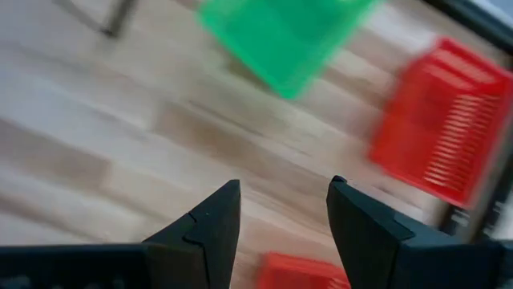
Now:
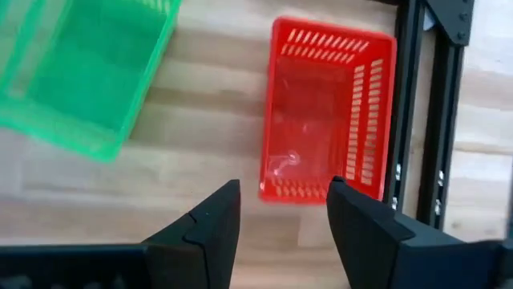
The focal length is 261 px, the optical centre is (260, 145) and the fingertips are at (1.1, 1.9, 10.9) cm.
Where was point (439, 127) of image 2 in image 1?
out of view
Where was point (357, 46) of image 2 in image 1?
[482, 79]
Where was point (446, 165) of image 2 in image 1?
[507, 198]
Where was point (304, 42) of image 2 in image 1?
[443, 61]
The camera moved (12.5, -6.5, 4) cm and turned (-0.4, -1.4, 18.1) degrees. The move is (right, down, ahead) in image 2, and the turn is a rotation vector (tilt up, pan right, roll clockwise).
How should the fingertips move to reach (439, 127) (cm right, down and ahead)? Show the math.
Same point in image 1: out of view, so can't triangulate
Estimated depth ~ 28.8 cm
Right of the camera ~ 20.0 cm
Down from the camera ~ -2.0 cm
From the fingertips = (right, down, depth) - fingertips = (20.0, -2.0, 28.8) - (1.1, 1.9, 10.9) = (18.9, -3.9, 17.9) cm
Is that point where the fingertips would close? no
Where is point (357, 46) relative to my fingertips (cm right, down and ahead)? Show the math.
Same point in image 1: (482, 79)
Lens distortion: small
Without the rotation = (482, 79) rotated by (0.4, 1.4, -18.1) degrees = (461, 7)
Parallax in x = 461 - 357 = 104 px
Pixels from centre = 461 - 260 = 201 px
Depth = (focal length * move right - pixels from centre * move ahead) / parallax = (261 * 12.5 - 201 * 4) / 104 = (3262.5 - 804) / 104 = 2458.5 / 104 = 23.6 cm
Right of the camera = (x - centre x) * depth / focal length = (357 - 260) * 23.6 / 261 = 8.8 cm
Down from the camera = (y - centre y) * depth / focal length = (46 - 145) * 23.6 / 261 = -9.0 cm
From the fingertips = (right, down, depth) - fingertips = (8.8, -9.0, 23.6) - (1.1, 1.9, 10.9) = (7.7, -10.9, 12.7) cm
Is that point where the fingertips would close? no
